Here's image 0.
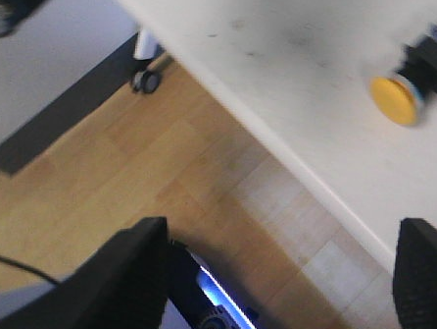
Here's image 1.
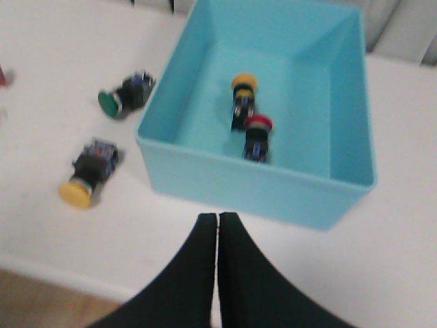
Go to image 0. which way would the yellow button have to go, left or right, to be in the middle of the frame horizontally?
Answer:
Left
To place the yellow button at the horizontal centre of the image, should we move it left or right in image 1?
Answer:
Right
